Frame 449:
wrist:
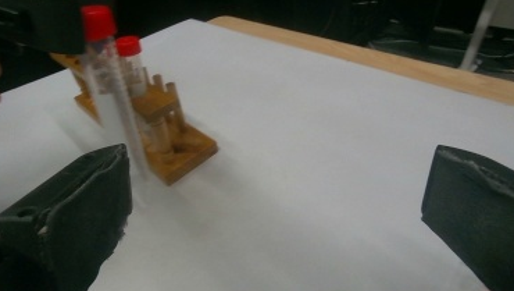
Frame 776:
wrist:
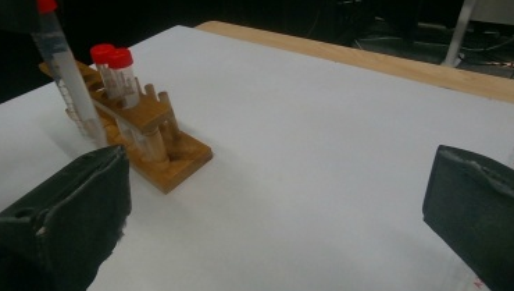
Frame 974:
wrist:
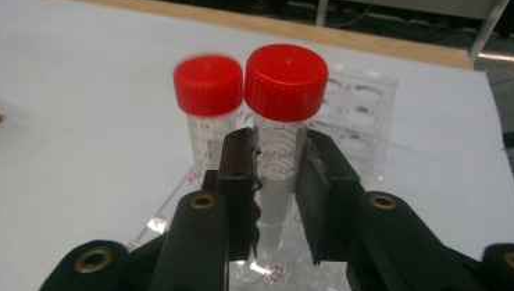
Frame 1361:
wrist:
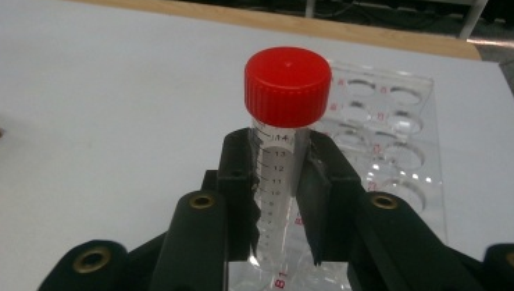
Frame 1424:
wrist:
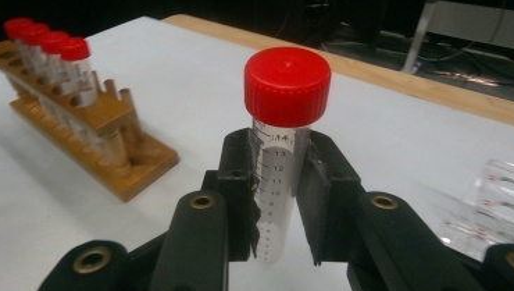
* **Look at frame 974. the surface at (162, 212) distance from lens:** 199 millimetres
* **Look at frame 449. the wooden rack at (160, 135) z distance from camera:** 278 millimetres
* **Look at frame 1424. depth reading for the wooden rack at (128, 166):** 271 millimetres
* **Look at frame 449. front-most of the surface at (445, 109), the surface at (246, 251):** The surface at (246, 251)
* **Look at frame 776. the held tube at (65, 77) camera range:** 190 millimetres
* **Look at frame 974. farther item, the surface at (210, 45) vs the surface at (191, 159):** The surface at (210, 45)
